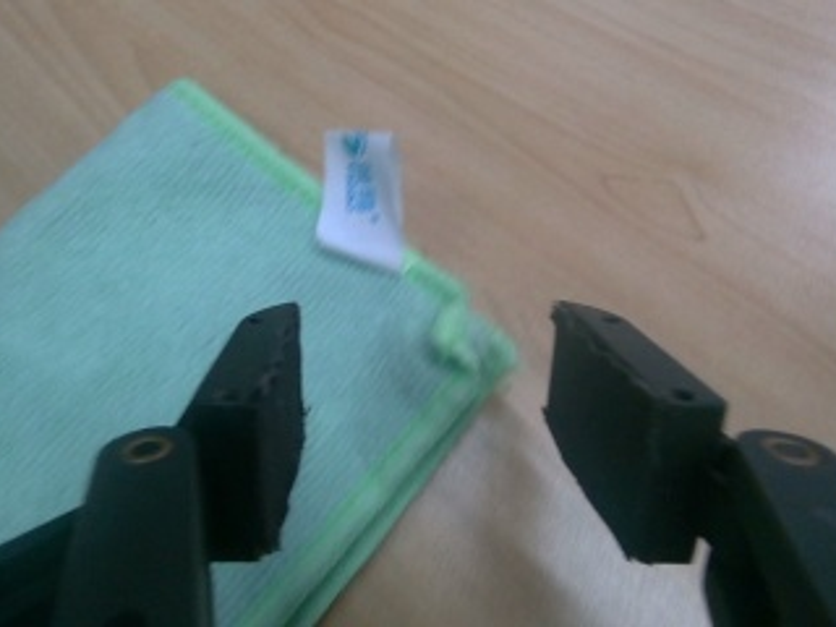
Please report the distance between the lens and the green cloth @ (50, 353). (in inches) 6 inches
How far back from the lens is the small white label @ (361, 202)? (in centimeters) 16 centimeters
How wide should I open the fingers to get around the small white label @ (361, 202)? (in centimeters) 2 centimeters
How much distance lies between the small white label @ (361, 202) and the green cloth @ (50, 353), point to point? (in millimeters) 90 millimeters
